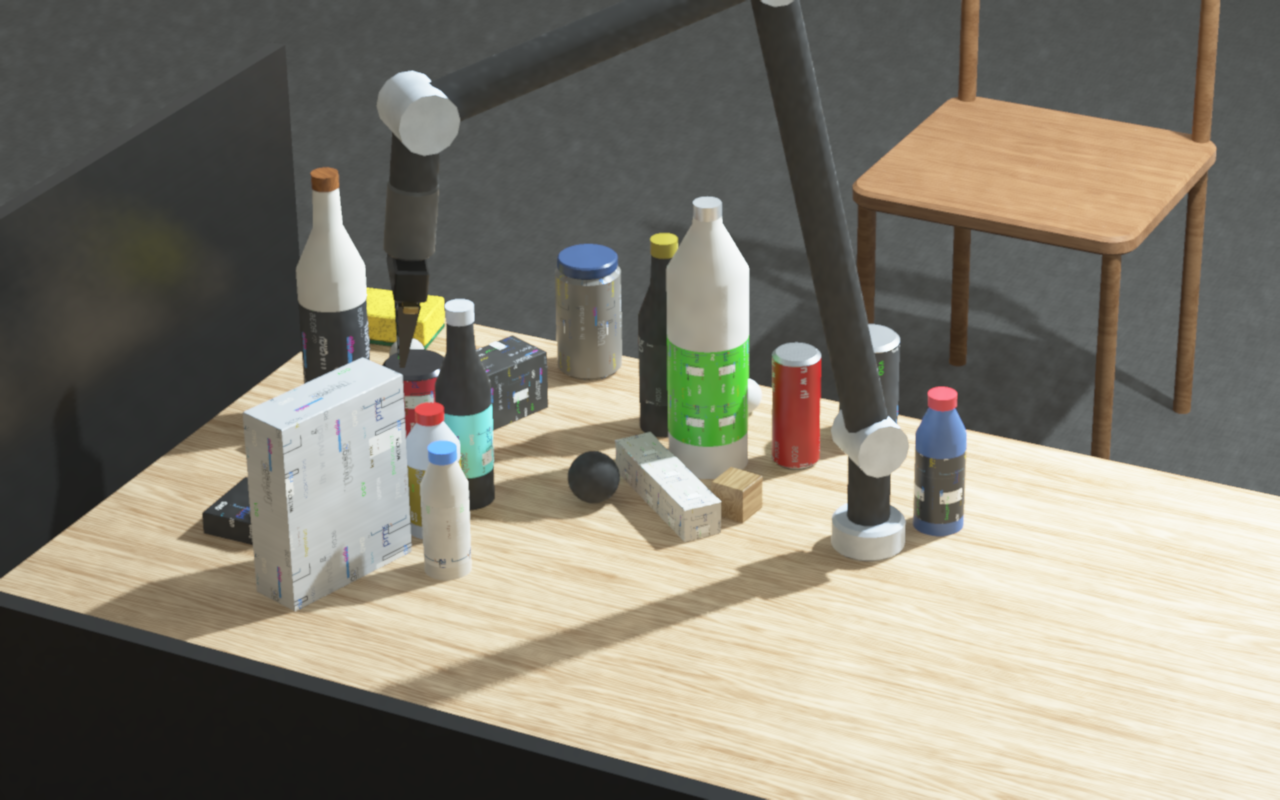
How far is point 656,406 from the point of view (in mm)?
3627

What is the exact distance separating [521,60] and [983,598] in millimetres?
765

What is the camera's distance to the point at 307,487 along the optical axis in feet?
10.741

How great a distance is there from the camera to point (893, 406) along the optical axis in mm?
3607

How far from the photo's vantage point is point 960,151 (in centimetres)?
487.7

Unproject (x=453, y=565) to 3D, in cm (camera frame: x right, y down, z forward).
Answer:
(-19.3, 17.1, 336.3)

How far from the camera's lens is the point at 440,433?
3405 millimetres

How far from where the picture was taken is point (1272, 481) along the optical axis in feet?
16.094

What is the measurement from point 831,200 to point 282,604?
27.55 inches

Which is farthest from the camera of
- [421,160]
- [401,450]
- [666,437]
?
[666,437]

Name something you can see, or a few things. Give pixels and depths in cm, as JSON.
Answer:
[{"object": "bottle", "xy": [940, 467], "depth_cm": 339.9}]

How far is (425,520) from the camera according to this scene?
3349 millimetres

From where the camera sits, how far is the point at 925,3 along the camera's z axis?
674.6cm

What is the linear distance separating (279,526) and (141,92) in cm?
322.7

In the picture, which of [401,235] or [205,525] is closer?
[401,235]

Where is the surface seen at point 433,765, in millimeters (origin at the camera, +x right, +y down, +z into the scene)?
(-163, 289, 2570)

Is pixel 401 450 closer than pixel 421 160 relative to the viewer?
No

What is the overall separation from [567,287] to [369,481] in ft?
1.561
